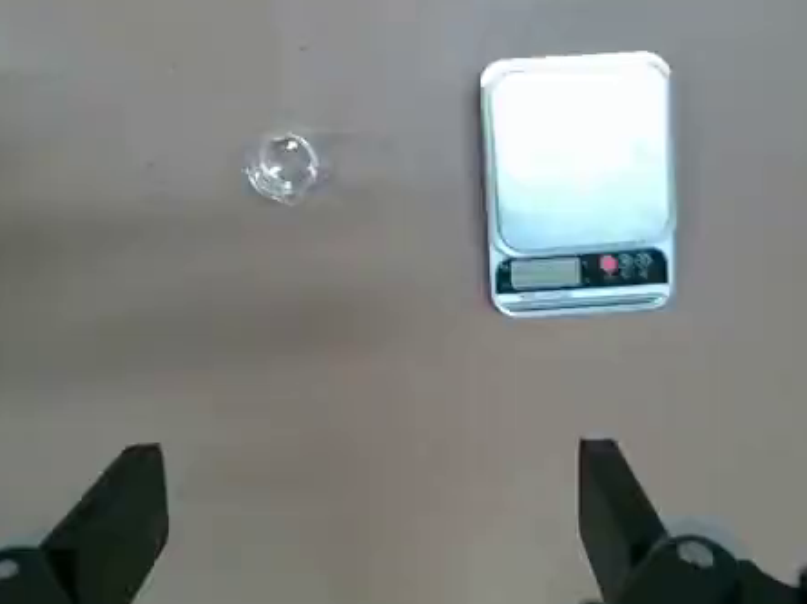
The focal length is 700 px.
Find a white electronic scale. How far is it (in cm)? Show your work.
Location: (577, 178)
Opposite edges: (573, 56), (585, 315)
Span in pixels = sqrt((585 - 573)**2 + (315 - 56)**2) = 259 px
True span ~ 20.5 cm
Distance = focal length * true span / span in pixels = 700 * 20.5 / 259 = 55.4 cm
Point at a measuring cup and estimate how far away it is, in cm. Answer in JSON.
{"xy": [283, 165], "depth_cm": 56.7}
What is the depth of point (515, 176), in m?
0.538
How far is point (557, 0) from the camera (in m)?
0.554
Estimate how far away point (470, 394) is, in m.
0.590
